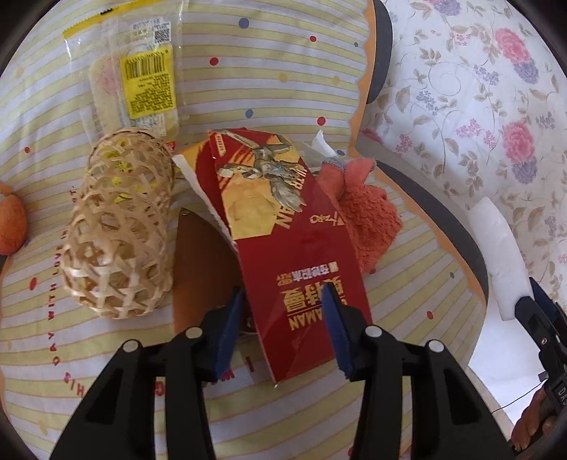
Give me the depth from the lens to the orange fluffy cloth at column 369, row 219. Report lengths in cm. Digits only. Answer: 17.0
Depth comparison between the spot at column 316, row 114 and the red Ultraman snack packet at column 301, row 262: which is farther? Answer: spot at column 316, row 114
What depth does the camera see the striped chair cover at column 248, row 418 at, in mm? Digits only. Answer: 89
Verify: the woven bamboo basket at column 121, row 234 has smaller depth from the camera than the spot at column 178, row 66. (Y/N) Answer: Y
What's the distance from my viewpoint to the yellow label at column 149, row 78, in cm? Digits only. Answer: 12.6
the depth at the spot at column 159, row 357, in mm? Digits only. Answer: 61
